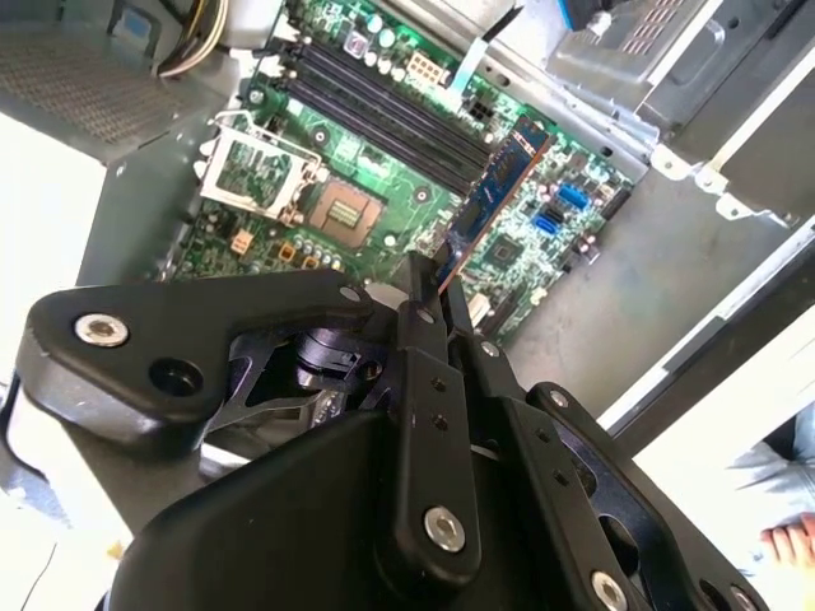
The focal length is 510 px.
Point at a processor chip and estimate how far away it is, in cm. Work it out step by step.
Location: (347, 213)
Endpoints: (318, 200), (373, 227)
Apparent size = √((373 - 318)² + (227 - 200)²) = 61 px
Physical size ≈ 4.1 cm
Depth = focal length × physical size / apparent size = 510 × 4.1 / 61 = 34.3 cm
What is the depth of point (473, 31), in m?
0.299
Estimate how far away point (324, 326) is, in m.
0.107
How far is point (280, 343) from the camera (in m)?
0.101
